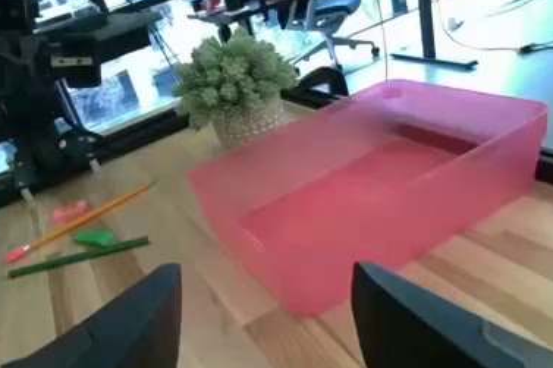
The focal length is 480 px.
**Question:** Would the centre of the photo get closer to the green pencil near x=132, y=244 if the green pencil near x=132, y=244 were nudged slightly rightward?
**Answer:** Yes.

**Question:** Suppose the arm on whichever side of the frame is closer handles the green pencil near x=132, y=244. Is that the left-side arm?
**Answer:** Yes.

